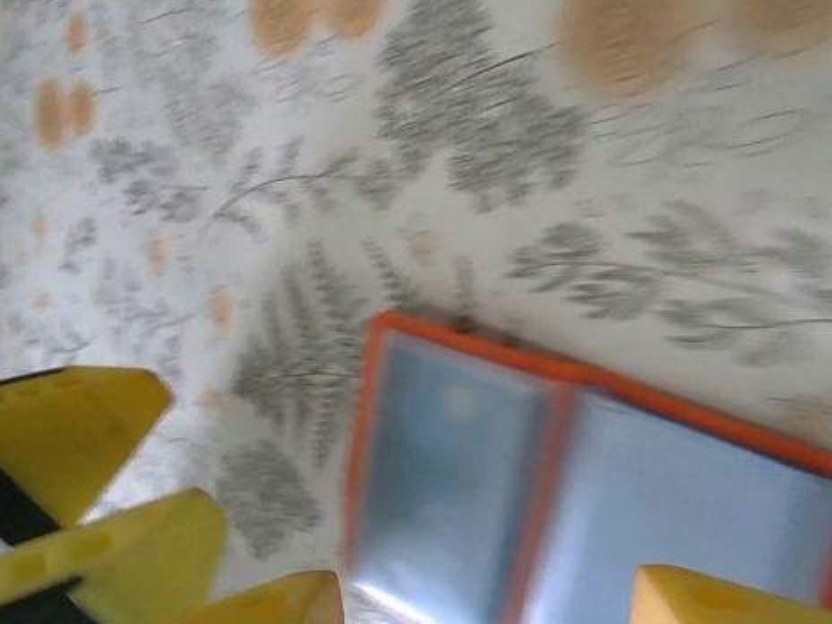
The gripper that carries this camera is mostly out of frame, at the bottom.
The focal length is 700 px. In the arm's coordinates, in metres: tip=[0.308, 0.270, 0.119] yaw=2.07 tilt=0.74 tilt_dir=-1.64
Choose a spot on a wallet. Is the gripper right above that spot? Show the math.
Wallet: pixel (599, 497)
Where the gripper would land: (726, 456)
Gap right in the picture ≈ -0.035 m
Gap up in the picture ≈ -0.015 m
Picture right, in the arm's axes = (cos(yaw), sin(yaw)) = (cos(2.07), sin(2.07)) = (-0.479, 0.878)
Picture up, in the arm's axes = (-sin(yaw), cos(yaw)) = (-0.878, -0.479)
Move = gap right × picture right + gap up × picture up = -0.035 × (-0.479, 0.878) + (-0.015) × (-0.878, -0.479) = (0.030, -0.024) m
Goal = tip + move = (0.308, 0.270) + (0.030, -0.024) = (0.338, 0.246) m
Distance to move = √(0.030² + (-0.024)²) = 0.038 m
Lined up (within 0.02 m)? 0.038 ≥ 0.02, so no
